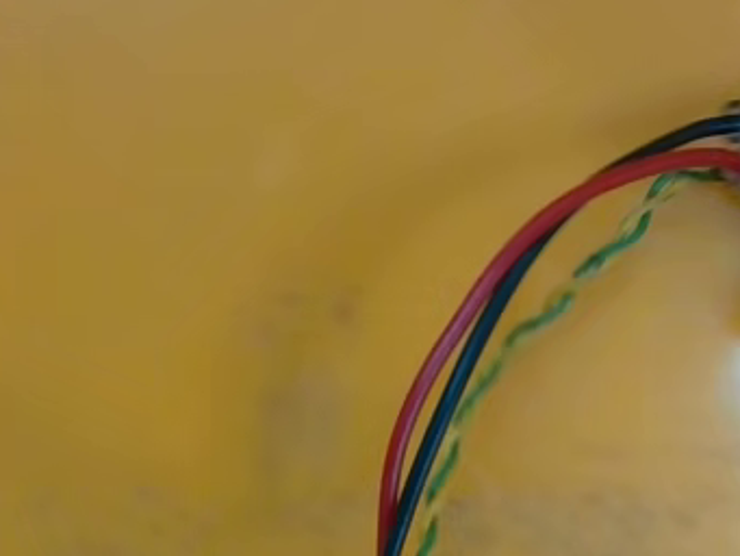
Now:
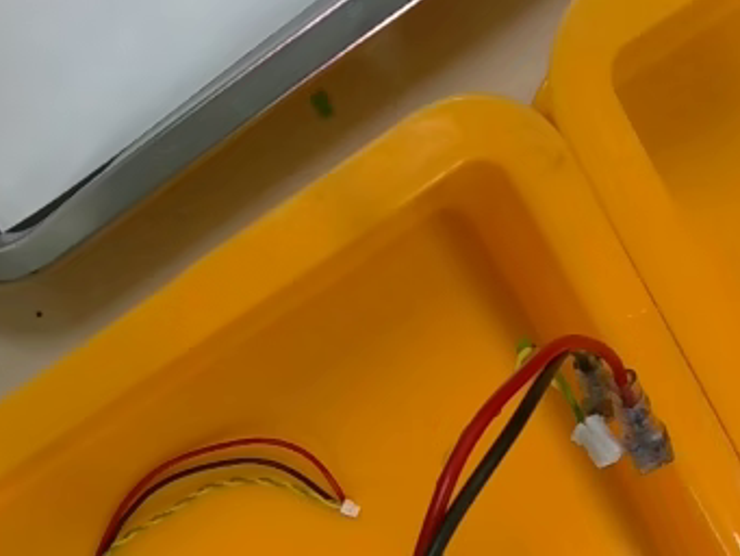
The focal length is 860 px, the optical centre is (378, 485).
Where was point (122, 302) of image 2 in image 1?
out of view
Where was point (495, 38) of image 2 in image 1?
out of view
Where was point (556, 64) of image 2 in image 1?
out of view
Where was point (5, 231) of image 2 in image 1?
out of view
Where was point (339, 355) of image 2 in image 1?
out of view
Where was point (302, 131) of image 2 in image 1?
out of view
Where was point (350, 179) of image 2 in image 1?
out of view
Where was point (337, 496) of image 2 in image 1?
out of view
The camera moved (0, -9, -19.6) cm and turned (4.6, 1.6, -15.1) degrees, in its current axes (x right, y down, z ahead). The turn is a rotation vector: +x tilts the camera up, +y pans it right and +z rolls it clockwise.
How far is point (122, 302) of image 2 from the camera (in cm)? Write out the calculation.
In image 1: out of view, so can't triangulate
Depth ≈ 27.3 cm
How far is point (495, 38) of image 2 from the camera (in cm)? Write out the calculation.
In image 1: out of view, so can't triangulate
Depth ≈ 25.8 cm
